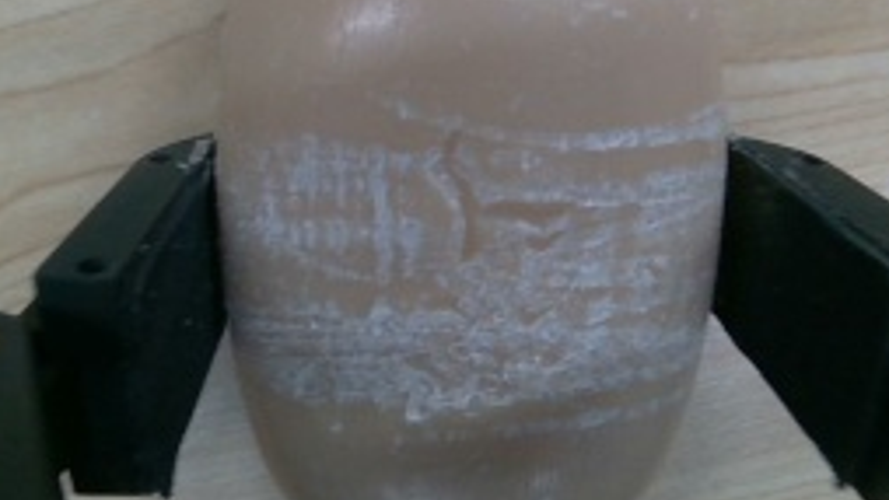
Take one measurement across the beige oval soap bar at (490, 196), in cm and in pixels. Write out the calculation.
Real span ≈ 5.4 cm
Edge pixels: (217, 180), (720, 211)
Apparent span = sqrt((720 - 217)^2 + (211 - 180)^2) = 504 px
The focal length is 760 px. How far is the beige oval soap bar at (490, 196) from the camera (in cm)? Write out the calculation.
Distance from the camera = focal length * real span / apparent span = 760 * 5.4 / 504 = 8.1 cm
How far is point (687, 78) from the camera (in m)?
0.078
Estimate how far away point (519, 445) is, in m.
0.081
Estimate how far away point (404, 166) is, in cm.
7.4
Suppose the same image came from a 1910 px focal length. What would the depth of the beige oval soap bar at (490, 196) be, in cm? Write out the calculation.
Distance from the camera = focal length * real span / apparent span = 1910 * 5.4 / 504 = 20.5 cm
